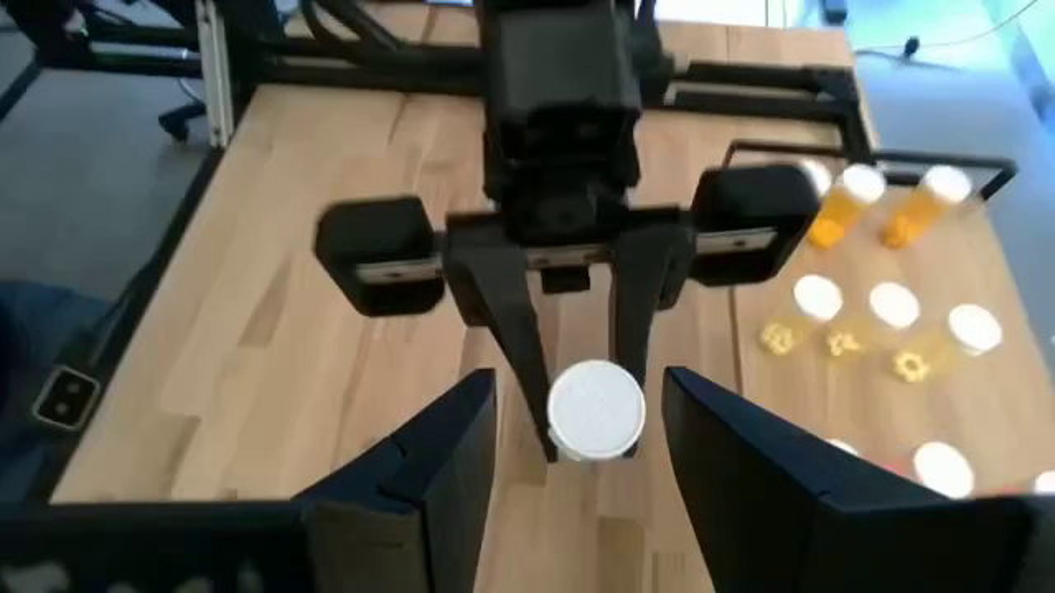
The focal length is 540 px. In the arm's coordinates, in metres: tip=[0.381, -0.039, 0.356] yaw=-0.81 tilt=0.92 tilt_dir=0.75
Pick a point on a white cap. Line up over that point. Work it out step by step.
White cap: at (595, 409)
Going straight down, the gripper lands at: (576, 442)
Error right in the picture ≈ 0.005 m
Error up in the picture ≈ 0.009 m
Picture right, in the arm's axes = (cos(yaw), sin(yaw)) = (cos(-0.81), sin(-0.81)) = (0.689, -0.724)
Picture up, in the arm's axes = (-sin(yaw), cos(yaw)) = (0.724, 0.689)
Move = error right × picture right + error up × picture up = 0.005 × (0.689, -0.724) + 0.009 × (0.724, 0.689) = (0.010, 0.003) m
Target = tip + move = (0.381, -0.039) + (0.010, 0.003) = (0.391, -0.036) m
Length of the move = √(0.010² + 0.003²) = 0.010 m
Lined up before the move (within 0.02 m)? 0.010 < 0.02, so yes
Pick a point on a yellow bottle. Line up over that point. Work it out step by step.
Yellow bottle: at (943, 190)
Going straight down, the gripper lands at: (576, 442)
Error right in the picture ≈ 0.246 m
Error up in the picture ≈ 0.194 m
Picture right, in the arm's axes = (cos(yaw), sin(yaw)) = (cos(-0.81), sin(-0.81)) = (0.689, -0.724)
Picture up, in the arm's axes = (-sin(yaw), cos(yaw)) = (0.724, 0.689)
Move = error right × picture right + error up × picture up = 0.246 × (0.689, -0.724) + 0.194 × (0.724, 0.689) = (0.310, -0.044) m
Target = tip + move = (0.381, -0.039) + (0.310, -0.044) = (0.691, -0.083) m
Length of the move = √(0.310² + (-0.044)²) = 0.313 m
Lined up before the move (within 0.02 m)? 0.313 ≥ 0.02, so no
